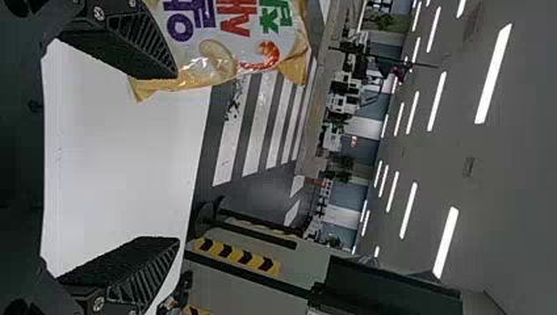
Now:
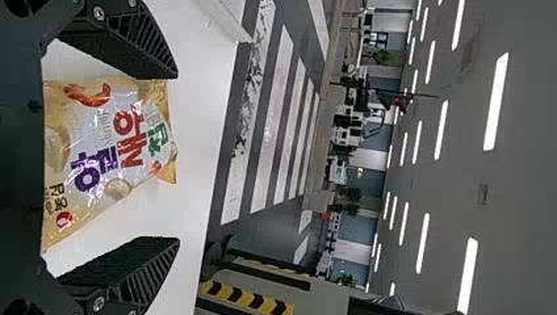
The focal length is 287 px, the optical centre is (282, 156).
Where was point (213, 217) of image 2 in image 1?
[205, 178]
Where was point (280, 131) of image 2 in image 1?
[275, 96]
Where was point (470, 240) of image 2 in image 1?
[452, 209]
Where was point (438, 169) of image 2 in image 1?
[430, 141]
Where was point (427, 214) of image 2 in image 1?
[415, 184]
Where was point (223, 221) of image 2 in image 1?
[215, 182]
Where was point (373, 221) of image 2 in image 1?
[364, 188]
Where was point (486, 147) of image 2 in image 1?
[478, 121]
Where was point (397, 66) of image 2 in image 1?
[400, 32]
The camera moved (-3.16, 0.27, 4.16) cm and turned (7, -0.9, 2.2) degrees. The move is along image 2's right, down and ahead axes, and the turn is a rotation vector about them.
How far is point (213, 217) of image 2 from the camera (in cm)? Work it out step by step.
Match in image 1: (205, 178)
Lens distortion: small
With the camera's turn undone = (205, 178) rotated by (-7, 0.9, -2.2) degrees = (210, 217)
Shift in x = 210 - 213 = -3 px, too small to triangulate
Estimated depth: about 242.5 cm
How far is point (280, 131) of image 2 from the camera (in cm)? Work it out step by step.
Match in image 1: (275, 96)
Lens distortion: small
With the camera's turn undone = (275, 96) rotated by (-7, 0.9, -2.2) degrees = (278, 132)
Shift in x = 278 - 280 = -2 px, too small to triangulate
Estimated depth: about 393.2 cm
